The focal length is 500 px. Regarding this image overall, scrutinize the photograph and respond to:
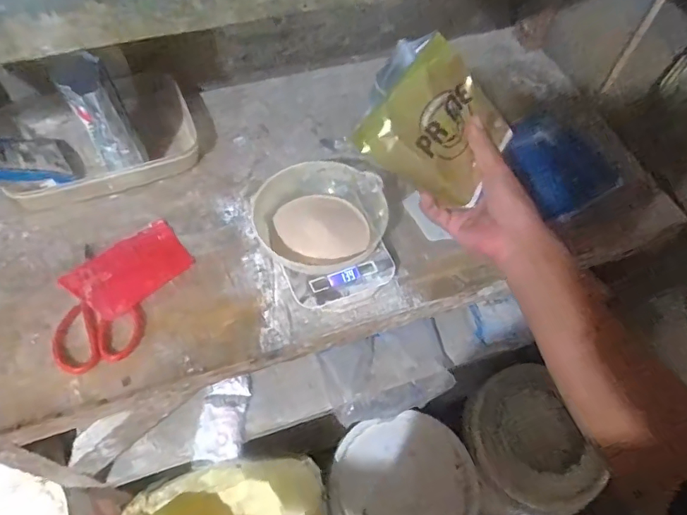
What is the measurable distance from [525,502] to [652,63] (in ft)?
2.862

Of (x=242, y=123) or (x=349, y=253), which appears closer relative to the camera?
(x=349, y=253)

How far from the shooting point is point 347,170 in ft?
2.335

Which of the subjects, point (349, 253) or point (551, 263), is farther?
point (349, 253)

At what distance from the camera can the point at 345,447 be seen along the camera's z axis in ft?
3.531

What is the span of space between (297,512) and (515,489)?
0.467m

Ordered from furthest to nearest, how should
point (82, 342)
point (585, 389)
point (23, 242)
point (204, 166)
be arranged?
1. point (204, 166)
2. point (23, 242)
3. point (82, 342)
4. point (585, 389)

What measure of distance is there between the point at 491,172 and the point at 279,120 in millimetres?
468

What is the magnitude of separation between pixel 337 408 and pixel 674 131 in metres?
0.718

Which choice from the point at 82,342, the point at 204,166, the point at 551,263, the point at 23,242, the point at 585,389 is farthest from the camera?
the point at 204,166

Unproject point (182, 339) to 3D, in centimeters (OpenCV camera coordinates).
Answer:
(-20.2, 10.3, 63.8)

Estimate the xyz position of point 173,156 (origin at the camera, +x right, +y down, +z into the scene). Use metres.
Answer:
(-0.256, -0.153, 0.762)

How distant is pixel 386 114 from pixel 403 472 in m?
0.822

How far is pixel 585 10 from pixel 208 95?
65.0 cm

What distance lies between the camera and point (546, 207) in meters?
0.796

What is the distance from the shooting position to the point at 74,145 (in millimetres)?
800

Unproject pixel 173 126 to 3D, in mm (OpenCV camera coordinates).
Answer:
(-288, -222, 856)

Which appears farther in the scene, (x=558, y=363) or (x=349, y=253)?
(x=349, y=253)

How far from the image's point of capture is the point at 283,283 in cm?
67.8

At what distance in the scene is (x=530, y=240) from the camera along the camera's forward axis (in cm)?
47.8

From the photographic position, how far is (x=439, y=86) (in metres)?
0.478

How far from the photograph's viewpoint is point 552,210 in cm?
79.0

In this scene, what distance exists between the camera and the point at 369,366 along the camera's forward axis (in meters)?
0.980
